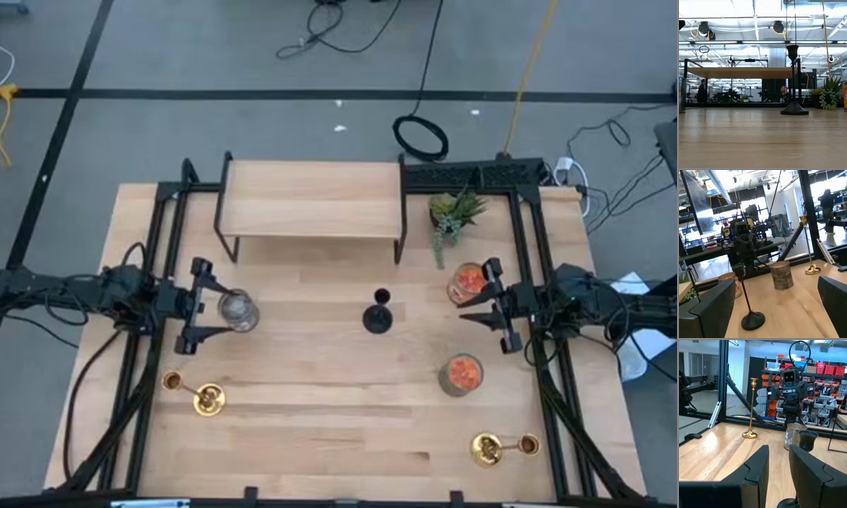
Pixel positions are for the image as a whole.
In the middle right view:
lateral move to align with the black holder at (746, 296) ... 5.1 cm to the left.
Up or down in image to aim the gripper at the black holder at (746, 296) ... Down.
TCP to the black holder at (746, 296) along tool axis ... 24.9 cm.
